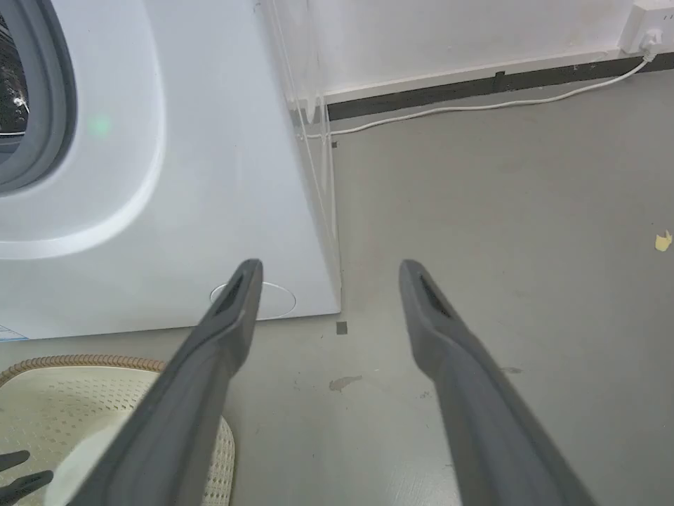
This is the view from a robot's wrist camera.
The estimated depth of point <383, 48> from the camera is 71.9 centimetres.
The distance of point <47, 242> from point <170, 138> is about 23.9 centimetres.
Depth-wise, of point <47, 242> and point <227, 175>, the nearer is point <227, 175>.
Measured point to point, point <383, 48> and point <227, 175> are 59.9 centimetres apart.
